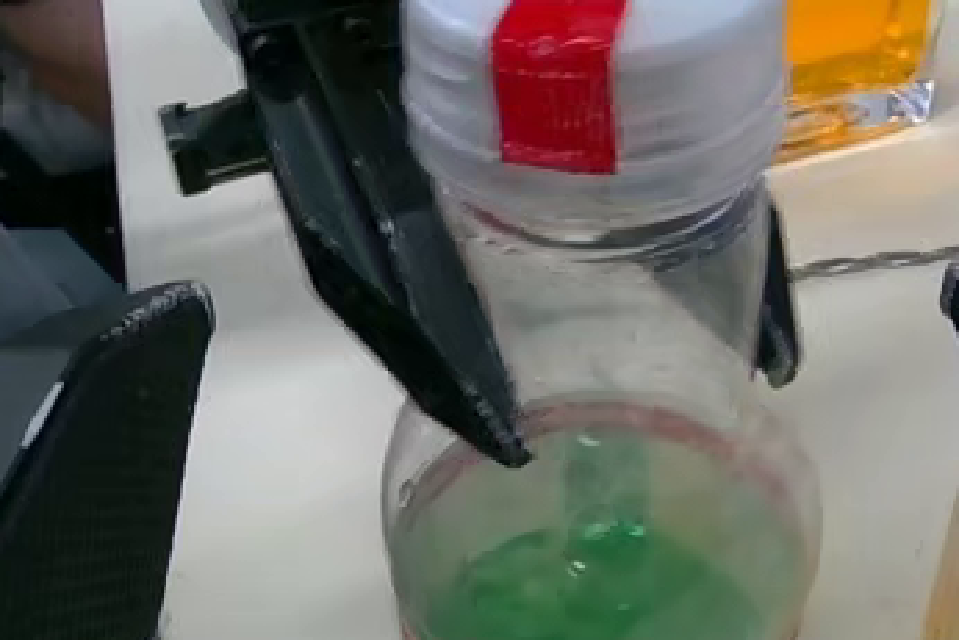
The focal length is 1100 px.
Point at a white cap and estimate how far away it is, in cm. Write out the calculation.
Location: (658, 101)
Edges: (406, 63), (782, 63)
Apparent span = 782 − 406 = 376 px
Physical span ≈ 3.3 cm
Depth = focal length × physical span / apparent span = 1100 × 3.3 / 376 = 9.7 cm
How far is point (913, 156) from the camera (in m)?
0.393
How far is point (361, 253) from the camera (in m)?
0.127
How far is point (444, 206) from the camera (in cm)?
10.8
